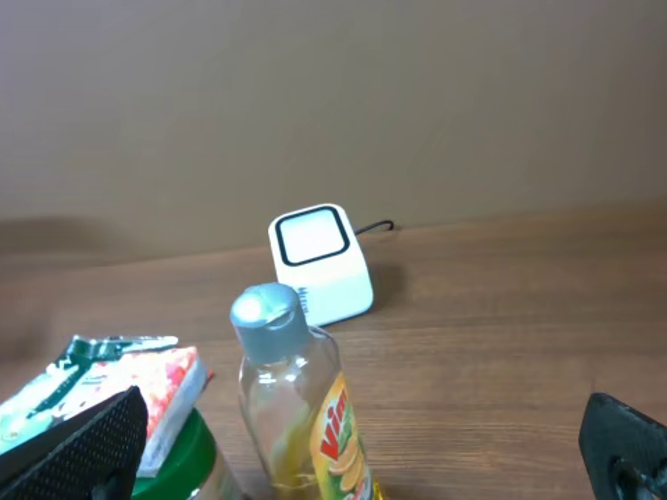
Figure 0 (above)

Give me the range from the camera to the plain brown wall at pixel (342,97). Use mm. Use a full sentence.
The plain brown wall at pixel (342,97) lies at roughly 559 mm from the camera.

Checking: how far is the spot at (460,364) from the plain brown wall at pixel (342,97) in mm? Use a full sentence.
The distance of the spot at (460,364) from the plain brown wall at pixel (342,97) is about 356 mm.

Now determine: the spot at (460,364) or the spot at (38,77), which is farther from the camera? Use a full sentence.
Out of the spot at (460,364) and the spot at (38,77), the one further from the camera is the spot at (38,77).

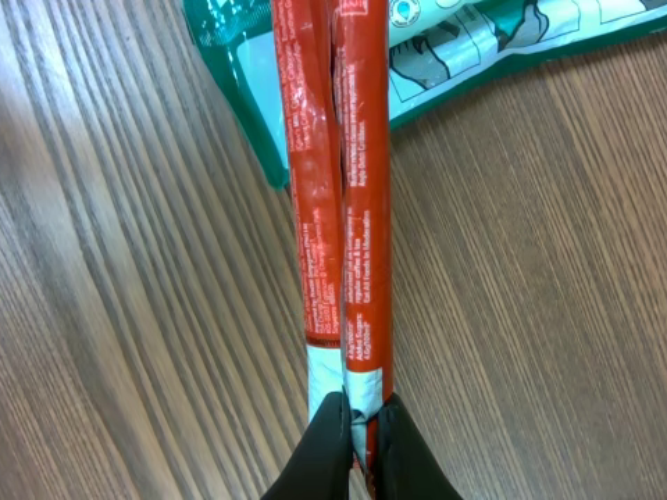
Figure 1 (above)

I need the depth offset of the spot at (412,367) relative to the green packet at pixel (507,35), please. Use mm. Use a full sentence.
The range offset of the spot at (412,367) beyond the green packet at pixel (507,35) is 29 mm.

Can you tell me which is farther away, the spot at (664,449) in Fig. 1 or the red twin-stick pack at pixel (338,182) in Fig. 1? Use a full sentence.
In terms of distance to the camera, between the spot at (664,449) in Fig. 1 and the red twin-stick pack at pixel (338,182) in Fig. 1 the larger belongs to the spot at (664,449) in Fig. 1.

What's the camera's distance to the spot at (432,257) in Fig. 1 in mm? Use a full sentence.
The spot at (432,257) in Fig. 1 has a depth from the camera of 214 mm.

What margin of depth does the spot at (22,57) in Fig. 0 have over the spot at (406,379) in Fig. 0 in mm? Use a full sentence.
Compared with the spot at (406,379) in Fig. 0, the spot at (22,57) in Fig. 0 is farther from the lens by 264 mm.

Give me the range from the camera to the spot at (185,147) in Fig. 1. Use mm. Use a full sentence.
The spot at (185,147) in Fig. 1 lies at roughly 224 mm from the camera.

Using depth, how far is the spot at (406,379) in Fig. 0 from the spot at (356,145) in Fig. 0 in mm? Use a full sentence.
distance from the spot at (406,379) in Fig. 0 to the spot at (356,145) in Fig. 0 is roughly 328 mm

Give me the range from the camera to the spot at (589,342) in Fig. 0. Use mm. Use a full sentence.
The depth of the spot at (589,342) in Fig. 0 is 351 mm.

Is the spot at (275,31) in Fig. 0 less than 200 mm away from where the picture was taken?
No

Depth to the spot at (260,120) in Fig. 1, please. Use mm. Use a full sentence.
Measured from the camera, the spot at (260,120) in Fig. 1 is 209 mm away.

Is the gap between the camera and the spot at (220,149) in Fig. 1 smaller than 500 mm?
Yes

